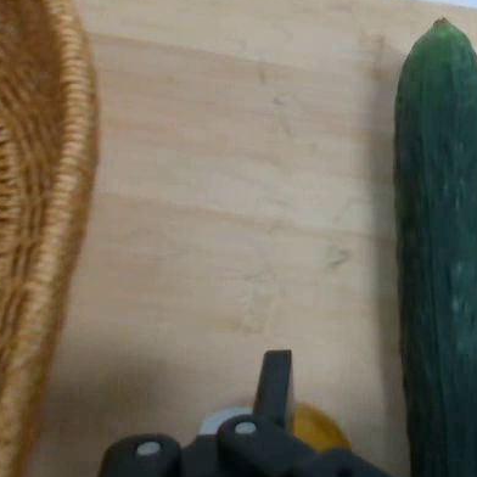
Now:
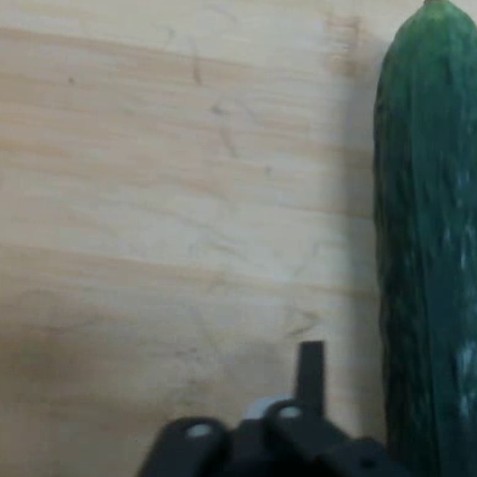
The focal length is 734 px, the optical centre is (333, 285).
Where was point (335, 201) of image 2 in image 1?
[363, 170]
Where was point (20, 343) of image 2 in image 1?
[133, 265]
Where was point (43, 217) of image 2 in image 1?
[148, 176]
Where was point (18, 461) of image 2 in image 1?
[133, 347]
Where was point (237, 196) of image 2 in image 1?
[290, 165]
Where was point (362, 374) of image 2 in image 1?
[381, 295]
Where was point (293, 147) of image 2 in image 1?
[332, 130]
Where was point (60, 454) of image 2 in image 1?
[163, 343]
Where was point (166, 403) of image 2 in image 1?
[238, 311]
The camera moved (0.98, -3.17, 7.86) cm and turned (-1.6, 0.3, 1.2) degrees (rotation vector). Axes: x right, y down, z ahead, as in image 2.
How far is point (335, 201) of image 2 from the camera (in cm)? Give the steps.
Same point in image 1: (363, 170)
Lens distortion: small
With the camera's turn undone = (363, 170) rotated by (1.6, -0.3, -1.2) degrees = (357, 148)
Disparity in y = 148 − 201 = -53 px
Pixels from centre = 148 − 285 = -137 px
Depth = (focal length × move down − pixels from centre × move ahead) / disparity = (734 × (-3.17) − (-137) × 7.86) / (-53) = (-2326.78 − (-1076.82)) / (-53) = -1249.96 / (-53) = 23.6 cm
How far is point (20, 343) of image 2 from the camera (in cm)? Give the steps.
Same point in image 1: (133, 265)
Lens distortion: small
With the camera's turn undone = (133, 265) rotated by (1.6, -0.3, -1.2) degrees = (128, 249)
Disparity in x = 128 − 20 = 108 px
Pixels from centre = 128 − 333 = -205 px
Depth = (focal length × move right − pixels from centre × move ahead) / disparity = (734 × 0.98 − (-205) × 7.86) / 108 = (719.32 − (-1611.3)) / 108 = 2330.62 / 108 = 21.6 cm
